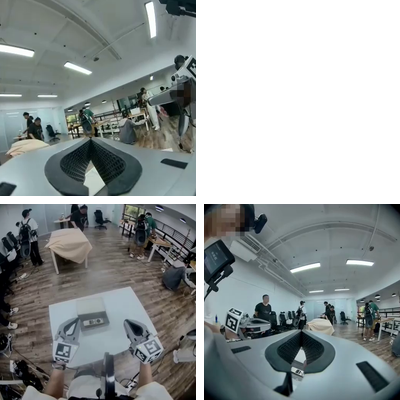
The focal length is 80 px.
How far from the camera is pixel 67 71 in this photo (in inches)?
155.42

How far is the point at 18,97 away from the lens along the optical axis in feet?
11.46

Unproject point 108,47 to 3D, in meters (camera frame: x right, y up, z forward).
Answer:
(0.433, 1.896, 2.725)

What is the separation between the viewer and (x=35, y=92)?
14.684 ft

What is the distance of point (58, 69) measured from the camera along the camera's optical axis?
138.39 inches

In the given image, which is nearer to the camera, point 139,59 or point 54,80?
point 139,59

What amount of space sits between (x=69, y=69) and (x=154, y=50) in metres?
4.10

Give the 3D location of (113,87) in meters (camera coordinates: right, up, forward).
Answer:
(0.749, 0.518, 3.802)

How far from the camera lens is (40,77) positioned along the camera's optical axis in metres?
3.58

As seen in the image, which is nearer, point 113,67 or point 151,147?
point 151,147

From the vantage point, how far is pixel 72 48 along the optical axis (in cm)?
256.2

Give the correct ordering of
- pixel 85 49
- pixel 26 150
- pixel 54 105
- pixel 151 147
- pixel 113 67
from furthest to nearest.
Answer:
pixel 54 105 → pixel 113 67 → pixel 85 49 → pixel 151 147 → pixel 26 150

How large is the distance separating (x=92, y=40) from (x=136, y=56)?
205.0 cm

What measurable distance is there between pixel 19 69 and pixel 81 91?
3.53m

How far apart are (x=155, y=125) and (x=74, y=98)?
4740mm

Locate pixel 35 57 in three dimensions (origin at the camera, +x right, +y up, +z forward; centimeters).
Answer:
(-231.6, 155.9, 229.2)

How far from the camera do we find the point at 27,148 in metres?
1.03

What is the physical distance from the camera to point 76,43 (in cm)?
240.2

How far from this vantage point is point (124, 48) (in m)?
3.08

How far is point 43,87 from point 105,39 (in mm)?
4428

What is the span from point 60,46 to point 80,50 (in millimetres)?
818

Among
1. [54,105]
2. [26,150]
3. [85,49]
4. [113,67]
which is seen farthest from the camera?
[54,105]

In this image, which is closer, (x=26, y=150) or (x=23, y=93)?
(x=26, y=150)
